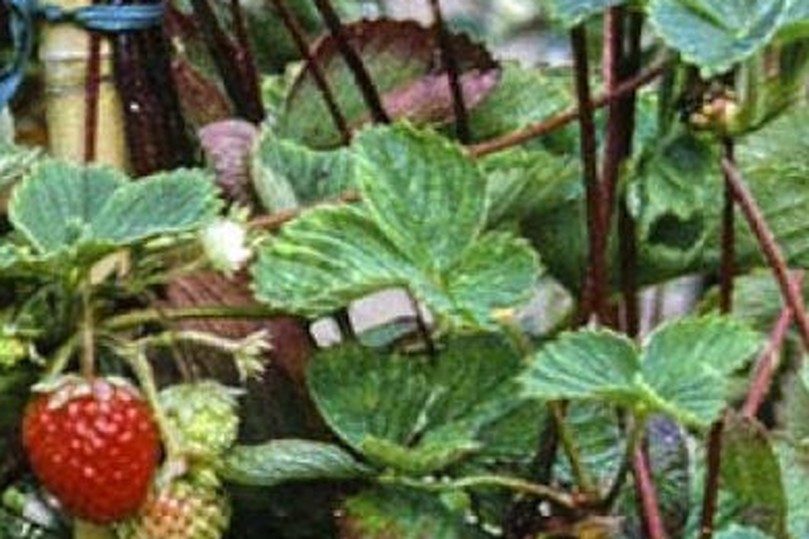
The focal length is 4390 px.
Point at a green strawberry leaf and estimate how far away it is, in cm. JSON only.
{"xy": [401, 237], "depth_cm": 102.6}
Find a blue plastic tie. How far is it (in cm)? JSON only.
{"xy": [28, 40], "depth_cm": 111.7}
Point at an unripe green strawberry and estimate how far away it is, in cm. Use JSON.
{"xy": [179, 523], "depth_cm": 106.0}
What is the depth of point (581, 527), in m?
1.101
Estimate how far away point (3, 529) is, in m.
1.158
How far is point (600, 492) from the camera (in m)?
1.105
